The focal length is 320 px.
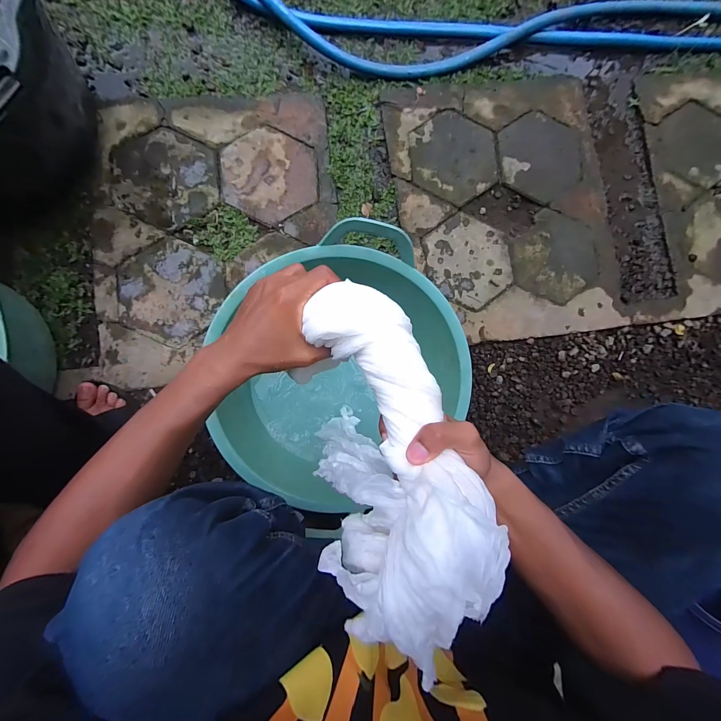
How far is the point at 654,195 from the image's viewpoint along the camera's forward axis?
71.9 centimetres

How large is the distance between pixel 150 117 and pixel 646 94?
1.085 metres

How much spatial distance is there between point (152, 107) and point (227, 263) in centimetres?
34.2

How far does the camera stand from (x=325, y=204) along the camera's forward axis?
2.133 feet

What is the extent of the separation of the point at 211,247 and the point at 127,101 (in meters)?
0.331

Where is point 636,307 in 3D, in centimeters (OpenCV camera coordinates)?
(60.7, -11.8, 69.6)

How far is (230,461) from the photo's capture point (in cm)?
47.1

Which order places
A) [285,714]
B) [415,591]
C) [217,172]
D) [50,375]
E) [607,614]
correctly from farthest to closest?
[217,172], [50,375], [607,614], [285,714], [415,591]

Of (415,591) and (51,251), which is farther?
(51,251)

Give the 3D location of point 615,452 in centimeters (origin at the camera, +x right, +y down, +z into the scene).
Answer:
(24.8, 9.0, 30.8)

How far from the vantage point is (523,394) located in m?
0.676

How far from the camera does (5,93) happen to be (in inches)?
15.44

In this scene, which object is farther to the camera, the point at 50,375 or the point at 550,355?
the point at 550,355

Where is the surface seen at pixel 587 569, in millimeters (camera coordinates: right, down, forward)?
(183, 169, 256)

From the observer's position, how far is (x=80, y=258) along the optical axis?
0.589 meters

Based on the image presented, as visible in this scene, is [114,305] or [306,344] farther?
[114,305]

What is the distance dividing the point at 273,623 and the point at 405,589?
113mm

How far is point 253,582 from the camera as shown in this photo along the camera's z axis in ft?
0.693

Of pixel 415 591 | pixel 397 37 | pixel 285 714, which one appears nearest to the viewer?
pixel 415 591

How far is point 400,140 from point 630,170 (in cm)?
53.9

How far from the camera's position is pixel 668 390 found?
705 mm

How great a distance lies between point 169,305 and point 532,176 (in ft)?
2.641

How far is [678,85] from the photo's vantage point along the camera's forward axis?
0.739 metres
